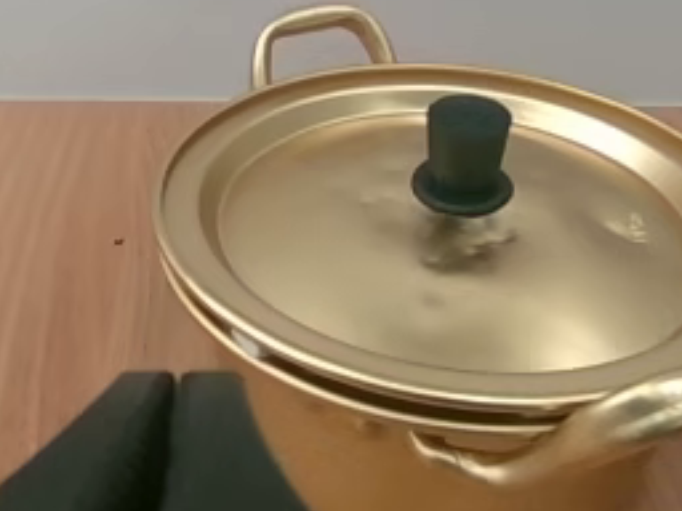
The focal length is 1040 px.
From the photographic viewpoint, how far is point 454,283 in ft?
0.85

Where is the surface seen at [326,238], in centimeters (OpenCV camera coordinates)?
(-0.4, -0.5, 27.3)

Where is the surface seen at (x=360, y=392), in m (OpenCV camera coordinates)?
(0.004, 0.030, 0.233)

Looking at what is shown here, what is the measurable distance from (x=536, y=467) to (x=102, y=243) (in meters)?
0.22

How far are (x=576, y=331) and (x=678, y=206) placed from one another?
0.08 m

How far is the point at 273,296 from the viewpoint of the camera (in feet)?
0.85

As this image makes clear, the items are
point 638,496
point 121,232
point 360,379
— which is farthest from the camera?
point 121,232

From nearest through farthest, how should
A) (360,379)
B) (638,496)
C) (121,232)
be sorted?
(360,379), (638,496), (121,232)

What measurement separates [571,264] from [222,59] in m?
0.26

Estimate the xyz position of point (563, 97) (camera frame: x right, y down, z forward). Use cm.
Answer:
(7.4, -5.3, 34.7)

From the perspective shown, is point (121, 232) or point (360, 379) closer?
point (360, 379)

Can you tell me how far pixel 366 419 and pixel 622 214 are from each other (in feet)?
0.35

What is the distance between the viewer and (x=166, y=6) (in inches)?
18.17

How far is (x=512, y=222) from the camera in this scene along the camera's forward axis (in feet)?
0.92

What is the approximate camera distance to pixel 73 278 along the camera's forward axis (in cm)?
37.5

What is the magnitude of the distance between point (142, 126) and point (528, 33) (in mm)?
185

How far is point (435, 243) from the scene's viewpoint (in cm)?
27.1

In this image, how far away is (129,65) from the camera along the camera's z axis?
0.48 m

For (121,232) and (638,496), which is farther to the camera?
(121,232)

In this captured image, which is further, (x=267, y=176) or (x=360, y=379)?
(x=267, y=176)

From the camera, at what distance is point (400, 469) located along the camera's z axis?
0.825 feet

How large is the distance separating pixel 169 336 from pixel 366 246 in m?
0.11

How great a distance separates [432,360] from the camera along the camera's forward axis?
0.787 ft
